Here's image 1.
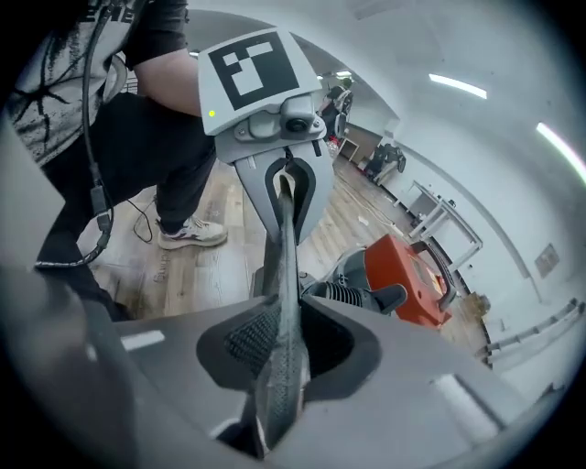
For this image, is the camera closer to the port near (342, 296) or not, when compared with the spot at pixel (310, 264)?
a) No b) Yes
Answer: b
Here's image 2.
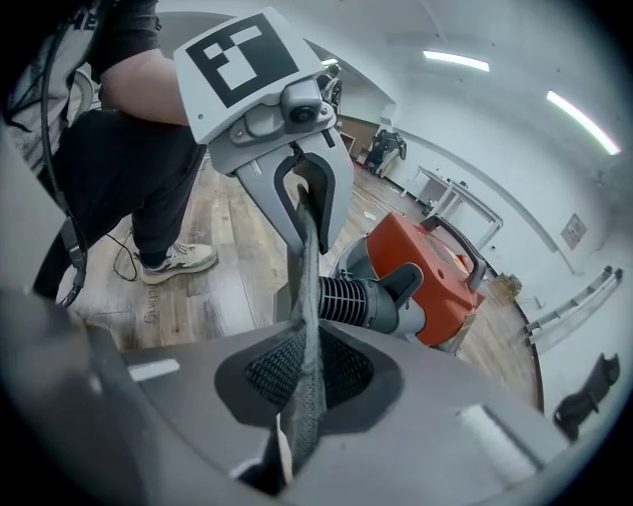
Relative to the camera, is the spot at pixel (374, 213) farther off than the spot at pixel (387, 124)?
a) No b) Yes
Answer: a
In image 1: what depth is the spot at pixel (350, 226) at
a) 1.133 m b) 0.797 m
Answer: a
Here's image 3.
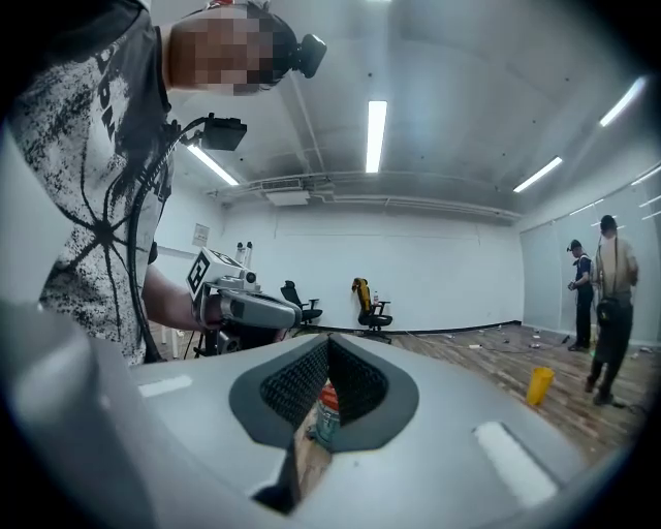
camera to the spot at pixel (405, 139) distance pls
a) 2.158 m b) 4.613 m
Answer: a
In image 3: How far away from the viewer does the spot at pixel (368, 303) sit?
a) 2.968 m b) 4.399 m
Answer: a
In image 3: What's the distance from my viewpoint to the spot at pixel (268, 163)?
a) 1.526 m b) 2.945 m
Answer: b
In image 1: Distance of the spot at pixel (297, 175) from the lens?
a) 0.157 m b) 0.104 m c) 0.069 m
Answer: a
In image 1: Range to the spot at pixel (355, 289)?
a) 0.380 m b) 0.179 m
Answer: b
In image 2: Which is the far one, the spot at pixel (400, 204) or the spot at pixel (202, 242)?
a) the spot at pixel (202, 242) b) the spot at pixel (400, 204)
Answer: b
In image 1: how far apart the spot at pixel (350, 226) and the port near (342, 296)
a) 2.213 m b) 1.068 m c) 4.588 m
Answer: b
